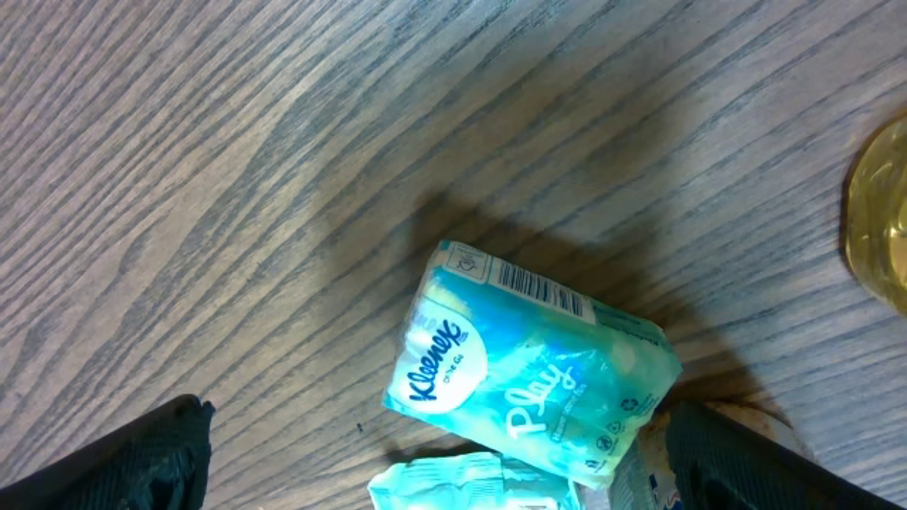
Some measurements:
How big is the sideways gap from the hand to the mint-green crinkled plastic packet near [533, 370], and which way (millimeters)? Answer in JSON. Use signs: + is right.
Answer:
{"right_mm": 23}
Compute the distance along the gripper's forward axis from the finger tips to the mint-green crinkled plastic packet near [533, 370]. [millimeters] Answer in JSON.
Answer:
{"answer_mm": 31}
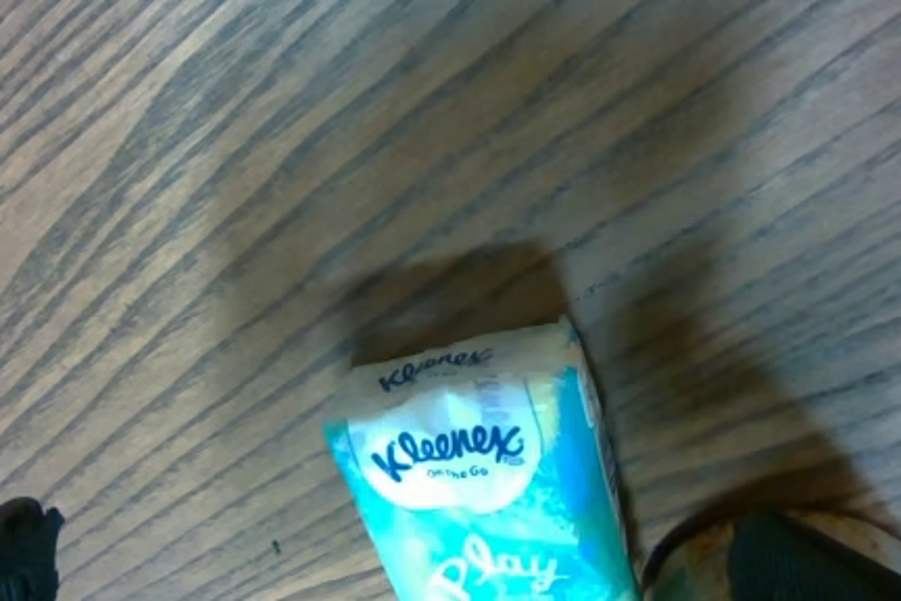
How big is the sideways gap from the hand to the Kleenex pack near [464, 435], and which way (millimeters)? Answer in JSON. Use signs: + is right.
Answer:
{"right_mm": 10}
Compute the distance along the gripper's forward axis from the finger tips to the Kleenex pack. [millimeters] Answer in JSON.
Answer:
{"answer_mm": 34}
